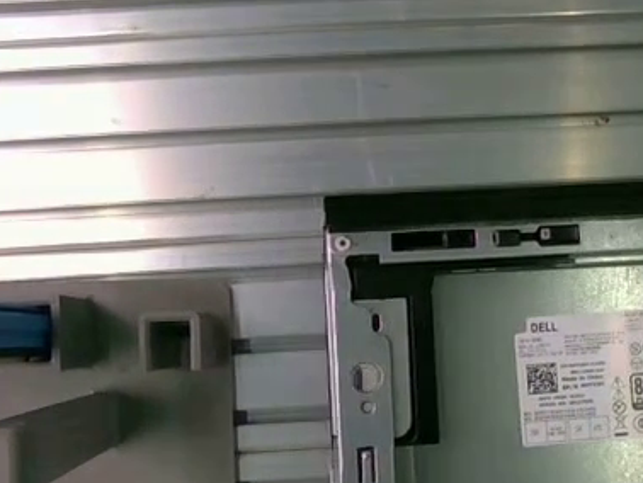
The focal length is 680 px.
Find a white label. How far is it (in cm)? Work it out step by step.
Position in the image: (628, 375)
Opposite edges: (627, 312), (636, 437)
Size in the image = √((636 − 627)² + (437 − 312)²) = 125 px
True size ≈ 4.2 cm
Distance = focal length × true size ÷ size in the image = 680 × 4.2 ÷ 125 = 22.8 cm
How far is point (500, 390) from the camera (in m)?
0.22
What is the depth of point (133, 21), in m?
0.38
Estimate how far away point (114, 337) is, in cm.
36.9
